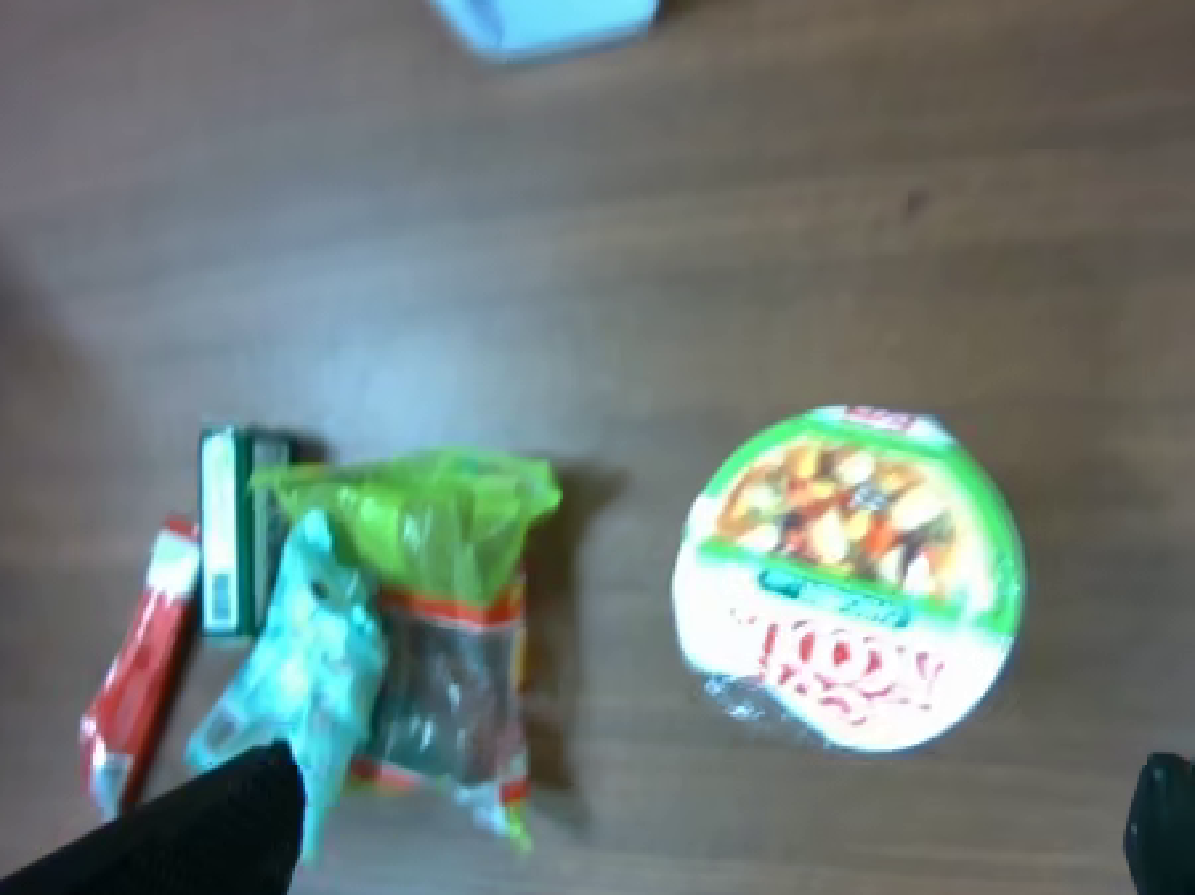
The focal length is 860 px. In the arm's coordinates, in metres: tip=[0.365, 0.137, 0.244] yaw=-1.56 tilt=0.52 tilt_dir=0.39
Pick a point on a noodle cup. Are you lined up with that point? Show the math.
Noodle cup: at (851, 572)
Spot straight below the gripper: (825, 627)
Gap right in the image ~ 0.007 m
Gap up in the image ~ 0.015 m
Image right, in the arm's axes = (cos(yaw), sin(yaw)) = (cos(-1.56), sin(-1.56)) = (0.011, -1.000)
Image up, in the arm's axes = (-sin(yaw), cos(yaw)) = (1.000, 0.011)
Move = gap right * image right + gap up * image up = 0.007 * (0.011, -1.000) + 0.015 * (1.000, 0.011) = (0.015, -0.007) m
New position = tip + move = (0.365, 0.137) + (0.015, -0.007) = (0.380, 0.130) m
Distance to move = sqrt(0.015**2 + (-0.007)**2) = 0.017 m
Lined up (within 0.02 m)? 0.017 < 0.02, so yes
